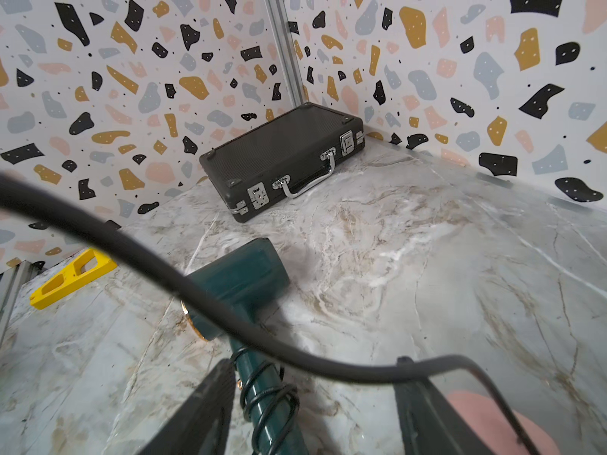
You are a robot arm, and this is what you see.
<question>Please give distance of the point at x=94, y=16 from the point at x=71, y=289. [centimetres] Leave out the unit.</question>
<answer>45.9</answer>
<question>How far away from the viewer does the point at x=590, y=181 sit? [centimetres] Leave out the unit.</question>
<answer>30.7</answer>
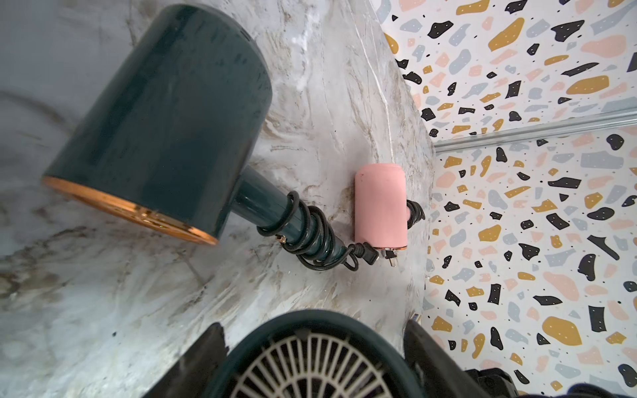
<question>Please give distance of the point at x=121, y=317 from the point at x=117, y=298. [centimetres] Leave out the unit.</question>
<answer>1.2</answer>
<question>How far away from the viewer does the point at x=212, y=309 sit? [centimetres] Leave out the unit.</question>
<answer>18.3</answer>
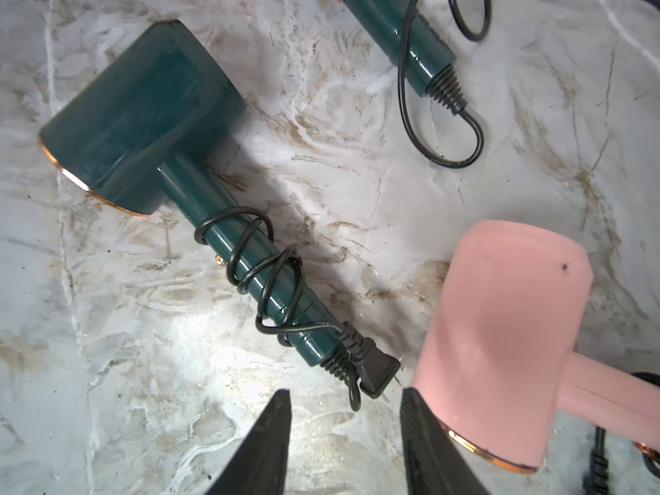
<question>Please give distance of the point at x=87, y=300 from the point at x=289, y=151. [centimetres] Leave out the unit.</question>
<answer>20.9</answer>
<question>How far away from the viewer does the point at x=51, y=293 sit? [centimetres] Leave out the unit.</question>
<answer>25.5</answer>
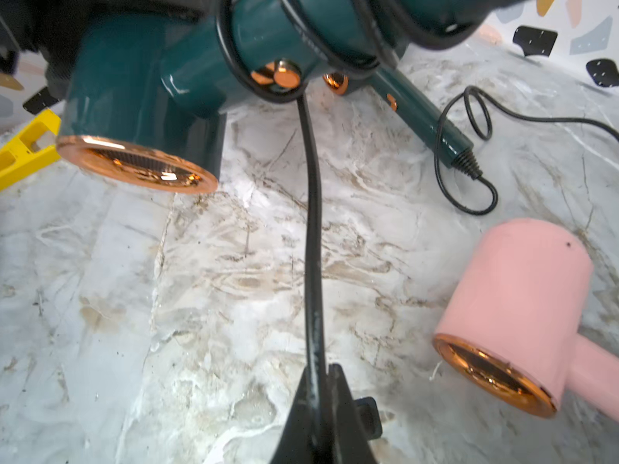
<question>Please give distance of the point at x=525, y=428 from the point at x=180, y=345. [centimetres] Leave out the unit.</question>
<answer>28.8</answer>
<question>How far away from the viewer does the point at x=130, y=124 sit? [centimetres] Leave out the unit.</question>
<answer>11.7</answer>
